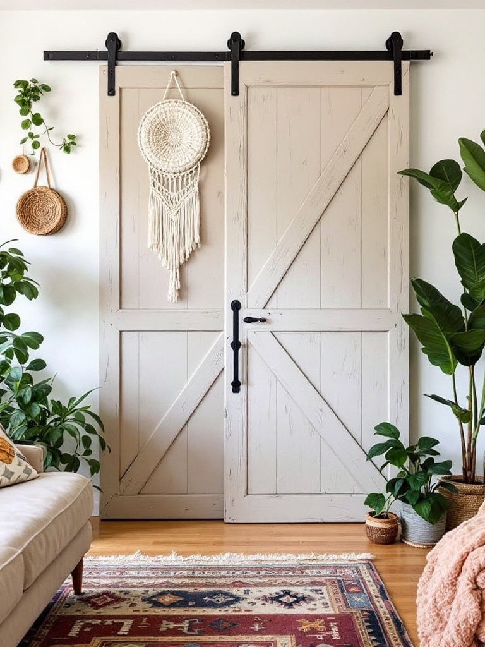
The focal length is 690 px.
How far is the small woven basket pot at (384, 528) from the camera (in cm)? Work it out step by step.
Edges: (365, 528), (399, 528)
True size ≈ 16.7 cm
Size in the image = 399 - 365 = 34 px
Depth = focal length × true size / size in the image = 690 × 16.7 / 34 = 338.9 cm
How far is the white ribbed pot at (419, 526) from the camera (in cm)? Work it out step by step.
Edges: (400, 525), (445, 525)
True size ≈ 22.0 cm
Size in the image = 445 - 400 = 45 px
Depth = focal length × true size / size in the image = 690 × 22.0 / 45 = 337.3 cm
